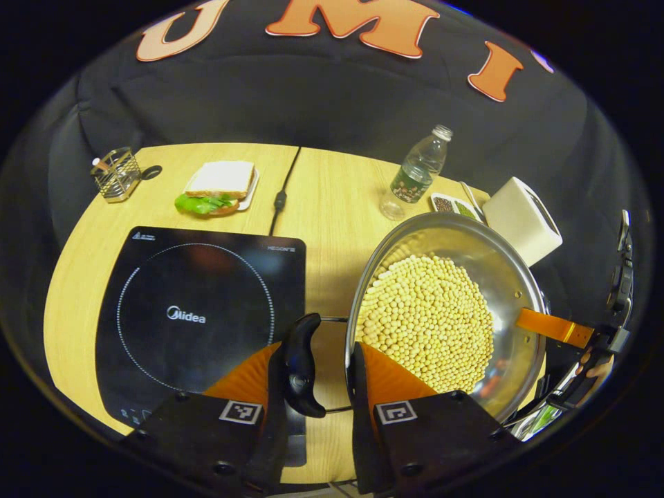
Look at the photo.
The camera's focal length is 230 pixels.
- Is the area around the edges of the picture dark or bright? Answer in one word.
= Dark
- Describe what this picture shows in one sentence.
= A wide-angle view shows a gripper at a metal pot of pale yellow beans on a wooden table, with a black cooktop, a sandwich and a bottle nearby.
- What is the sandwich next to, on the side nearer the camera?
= The sandwich is next to the black Midea cooktop.
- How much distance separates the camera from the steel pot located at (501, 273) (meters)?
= 0.204
